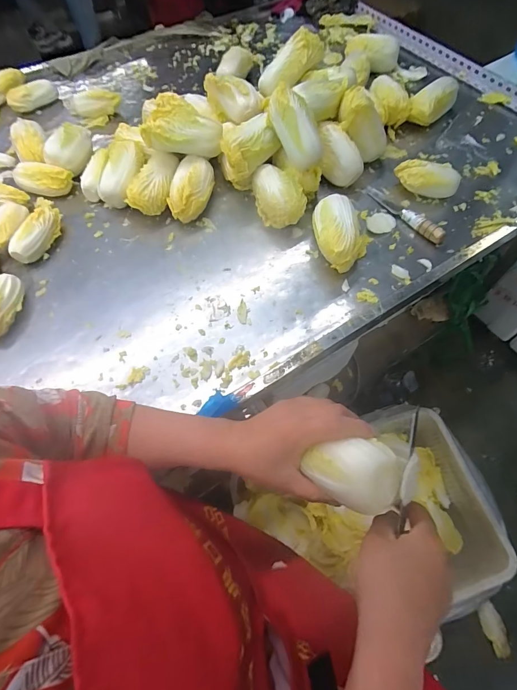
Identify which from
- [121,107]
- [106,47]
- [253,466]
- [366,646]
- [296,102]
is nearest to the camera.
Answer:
[366,646]

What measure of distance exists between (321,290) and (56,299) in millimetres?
449

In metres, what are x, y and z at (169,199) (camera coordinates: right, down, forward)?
(-0.165, -0.270, 0.650)

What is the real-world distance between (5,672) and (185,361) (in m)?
0.409

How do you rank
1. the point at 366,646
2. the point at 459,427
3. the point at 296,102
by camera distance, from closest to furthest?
the point at 366,646
the point at 296,102
the point at 459,427

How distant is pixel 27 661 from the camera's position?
0.157 metres

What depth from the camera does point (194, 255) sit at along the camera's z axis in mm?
645

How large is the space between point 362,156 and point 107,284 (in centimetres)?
55.8

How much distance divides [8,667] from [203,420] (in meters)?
0.231

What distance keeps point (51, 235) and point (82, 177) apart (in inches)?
5.88

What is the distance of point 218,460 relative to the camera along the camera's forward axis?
13.57 inches

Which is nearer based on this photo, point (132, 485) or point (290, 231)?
point (132, 485)

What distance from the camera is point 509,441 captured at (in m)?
1.290

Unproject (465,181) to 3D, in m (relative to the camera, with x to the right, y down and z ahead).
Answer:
(0.429, -0.339, 0.709)

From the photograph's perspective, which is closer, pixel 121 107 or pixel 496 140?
pixel 496 140

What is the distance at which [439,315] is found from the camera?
118.0 centimetres

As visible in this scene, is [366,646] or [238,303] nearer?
[366,646]

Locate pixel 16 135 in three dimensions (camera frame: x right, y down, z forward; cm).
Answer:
(-49.0, -42.6, 71.3)

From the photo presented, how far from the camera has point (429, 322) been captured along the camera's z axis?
118.7 centimetres

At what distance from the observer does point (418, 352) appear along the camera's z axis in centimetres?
131.6

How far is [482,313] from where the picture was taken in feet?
4.235

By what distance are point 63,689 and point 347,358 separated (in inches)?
36.77

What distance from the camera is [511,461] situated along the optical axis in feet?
4.137
